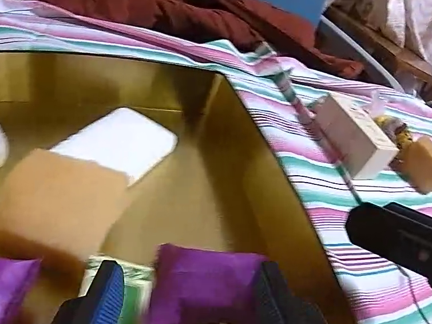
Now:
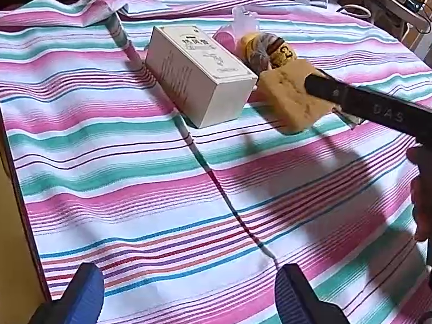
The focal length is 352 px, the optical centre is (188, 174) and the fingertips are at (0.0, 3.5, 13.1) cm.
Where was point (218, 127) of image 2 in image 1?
[366, 182]
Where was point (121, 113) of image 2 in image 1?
[303, 154]
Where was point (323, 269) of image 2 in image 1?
[431, 295]
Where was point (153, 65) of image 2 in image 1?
[320, 123]
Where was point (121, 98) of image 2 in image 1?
[300, 142]
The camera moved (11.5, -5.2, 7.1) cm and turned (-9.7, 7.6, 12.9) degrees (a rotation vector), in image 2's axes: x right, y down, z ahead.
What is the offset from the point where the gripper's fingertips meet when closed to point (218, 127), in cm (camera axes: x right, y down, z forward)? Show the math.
In image 1: (366, 182)
Lens distortion: too large to triangulate
Estimated depth ≈ 30.8 cm
Right of the camera = (x - centre x) × depth / focal length = (218 - 188) × 30.8 / 352 = 2.6 cm
Down from the camera = (y - centre y) × depth / focal length = (127 - 174) × 30.8 / 352 = -4.1 cm
From the fingertips = (right, down, depth) - fingertips = (2.6, -4.1, 30.8) - (0.0, 3.5, 13.1) = (2.6, -7.6, 17.7) cm
Between the fingers? no
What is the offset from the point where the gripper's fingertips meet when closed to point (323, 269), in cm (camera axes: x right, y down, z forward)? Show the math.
In image 1: (431, 295)
Lens distortion: too large to triangulate
Estimated depth ≈ 23.5 cm
Right of the camera ≈ 9.8 cm
Down from the camera ≈ 6.9 cm
From the fingertips = (right, down, depth) - fingertips = (9.8, 6.9, 23.5) - (0.0, 3.5, 13.1) = (9.8, 3.4, 10.4) cm
Between the fingers? no
